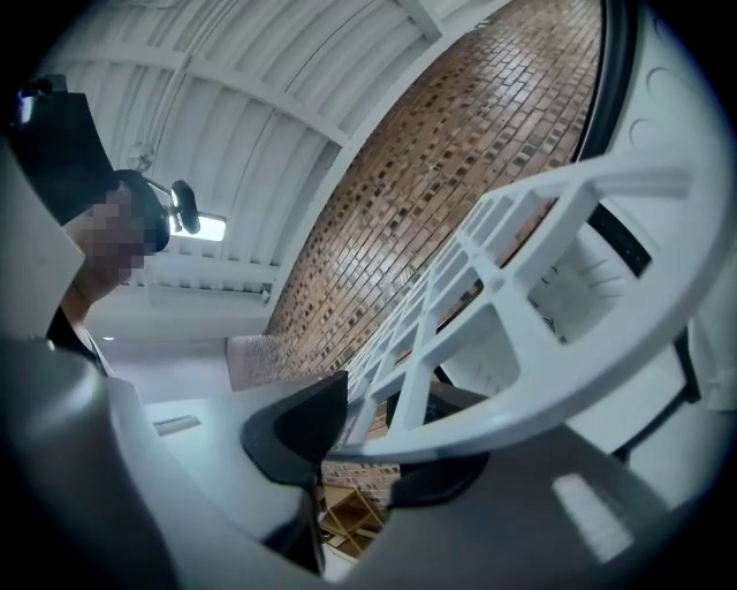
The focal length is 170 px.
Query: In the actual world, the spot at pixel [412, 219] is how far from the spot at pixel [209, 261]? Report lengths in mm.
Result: 1896 millimetres.
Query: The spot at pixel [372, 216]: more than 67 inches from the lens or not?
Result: Nope.
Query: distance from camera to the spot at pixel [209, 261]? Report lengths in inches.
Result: 54.2 inches.
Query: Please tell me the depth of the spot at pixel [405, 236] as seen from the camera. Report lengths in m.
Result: 0.791 metres.
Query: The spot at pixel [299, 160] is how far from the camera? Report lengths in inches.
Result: 49.9 inches.
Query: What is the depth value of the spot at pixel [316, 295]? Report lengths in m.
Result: 1.240 metres.
